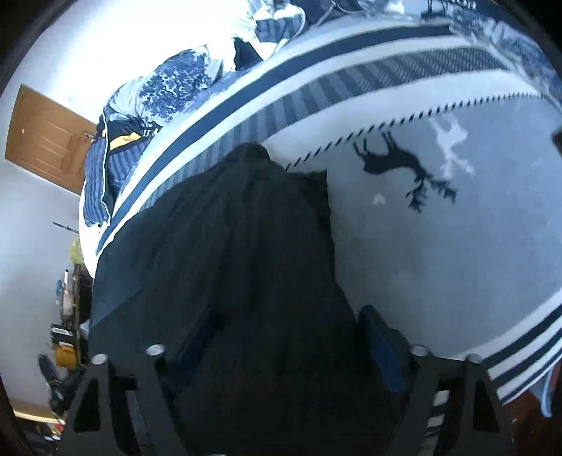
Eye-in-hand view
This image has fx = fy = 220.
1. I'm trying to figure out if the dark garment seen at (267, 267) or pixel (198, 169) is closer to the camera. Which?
dark garment seen at (267, 267)
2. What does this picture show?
A black piece of clothing or cloth is spread out on a grey, navy and white patterned blanket, with dark gripper parts at the bottom of the view.
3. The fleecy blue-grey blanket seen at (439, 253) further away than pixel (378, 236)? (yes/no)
no
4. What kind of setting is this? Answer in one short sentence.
It looks like a bed in a bedroom.
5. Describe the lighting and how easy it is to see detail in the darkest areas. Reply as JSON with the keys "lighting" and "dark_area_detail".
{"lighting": "bright enough to see the scene, with darkened corners", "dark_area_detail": "low"}
